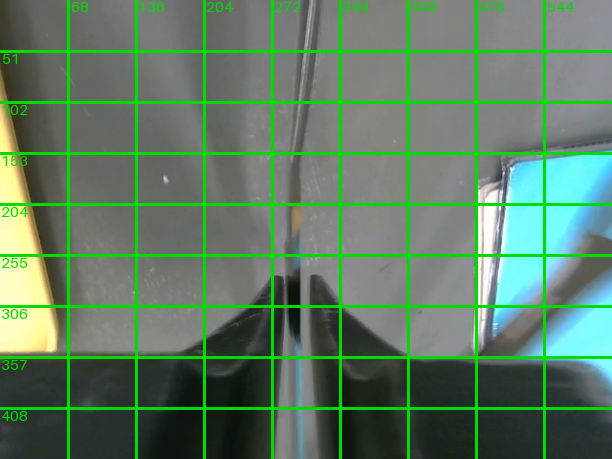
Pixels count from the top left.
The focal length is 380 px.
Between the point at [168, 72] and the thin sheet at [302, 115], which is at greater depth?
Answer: the thin sheet at [302, 115]
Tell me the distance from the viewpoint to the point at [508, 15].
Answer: 18.0 centimeters
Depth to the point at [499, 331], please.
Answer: 24.8 centimeters
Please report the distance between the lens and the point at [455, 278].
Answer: 22.2 centimeters
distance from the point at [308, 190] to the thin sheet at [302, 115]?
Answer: 3.4 centimeters
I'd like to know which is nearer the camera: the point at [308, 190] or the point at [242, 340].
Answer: the point at [242, 340]
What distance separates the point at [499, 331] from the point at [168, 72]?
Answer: 24.6 centimeters
